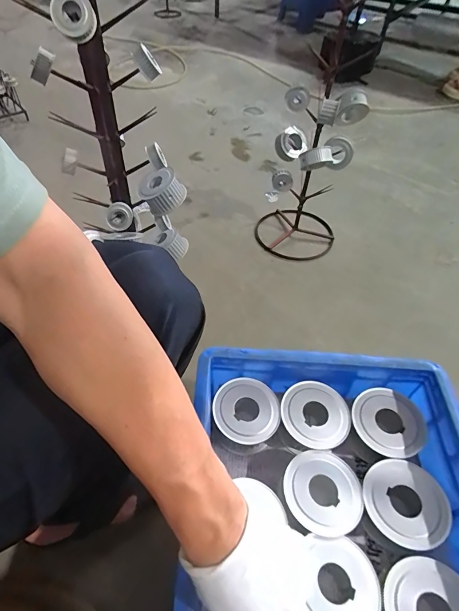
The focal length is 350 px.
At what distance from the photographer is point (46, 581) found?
1.700ft

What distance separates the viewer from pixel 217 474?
0.913 ft

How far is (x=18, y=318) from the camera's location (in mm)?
229

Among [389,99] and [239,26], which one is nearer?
[389,99]

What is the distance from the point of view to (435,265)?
95.9 cm

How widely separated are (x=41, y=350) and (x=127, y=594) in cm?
48.1

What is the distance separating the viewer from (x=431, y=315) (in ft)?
2.940

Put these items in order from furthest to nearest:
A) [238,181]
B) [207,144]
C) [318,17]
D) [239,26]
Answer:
[239,26] > [318,17] > [207,144] > [238,181]

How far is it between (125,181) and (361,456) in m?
0.585

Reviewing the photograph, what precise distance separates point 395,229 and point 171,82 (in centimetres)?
129.0

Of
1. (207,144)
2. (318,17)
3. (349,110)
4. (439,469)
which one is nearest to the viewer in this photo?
(439,469)

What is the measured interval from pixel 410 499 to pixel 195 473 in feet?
0.903

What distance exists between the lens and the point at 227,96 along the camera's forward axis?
1484 mm

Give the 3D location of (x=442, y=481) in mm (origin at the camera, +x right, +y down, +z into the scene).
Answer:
(234, 195, 416)

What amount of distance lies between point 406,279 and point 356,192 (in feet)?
1.471

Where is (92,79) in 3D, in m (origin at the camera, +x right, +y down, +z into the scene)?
(-0.199, -0.327, 0.487)

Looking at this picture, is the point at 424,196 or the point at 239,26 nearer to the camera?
the point at 424,196

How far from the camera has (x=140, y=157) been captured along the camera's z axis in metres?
1.440

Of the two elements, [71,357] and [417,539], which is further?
[417,539]

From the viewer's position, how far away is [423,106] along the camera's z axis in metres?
1.552

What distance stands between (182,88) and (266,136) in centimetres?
51.1

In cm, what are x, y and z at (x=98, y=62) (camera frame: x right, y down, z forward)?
(-18.7, -34.7, 48.2)

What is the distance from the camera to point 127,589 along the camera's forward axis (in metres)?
0.518
